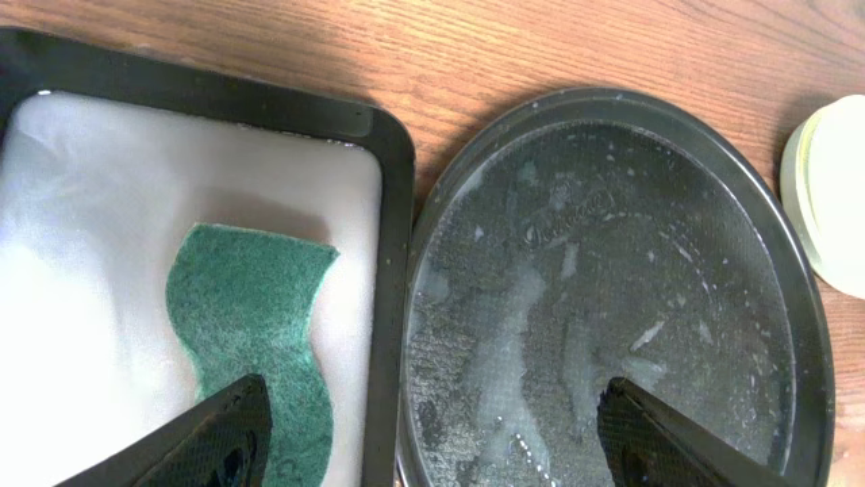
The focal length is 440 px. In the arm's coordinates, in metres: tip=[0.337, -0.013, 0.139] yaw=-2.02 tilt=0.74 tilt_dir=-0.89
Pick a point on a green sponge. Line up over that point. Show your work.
Green sponge: at (248, 272)
Going straight down, the gripper lands at: (332, 360)
Offset right in the image ≈ -0.042 m
Offset up in the image ≈ 0.039 m
Image right, in the arm's axes = (cos(yaw), sin(yaw)) = (cos(-2.02), sin(-2.02)) = (-0.434, -0.901)
Image up, in the arm's axes = (-sin(yaw), cos(yaw)) = (0.901, -0.434)
Move = offset right × image right + offset up × image up = -0.042 × (-0.434, -0.901) + 0.039 × (0.901, -0.434) = (0.053, 0.021) m
Target = tip + move = (0.337, -0.013) + (0.053, 0.021) = (0.390, 0.008) m
Length of the move = √(0.053² + 0.021²) = 0.057 m
Lined up already (within 0.02 m)? 0.057 ≥ 0.02, so no
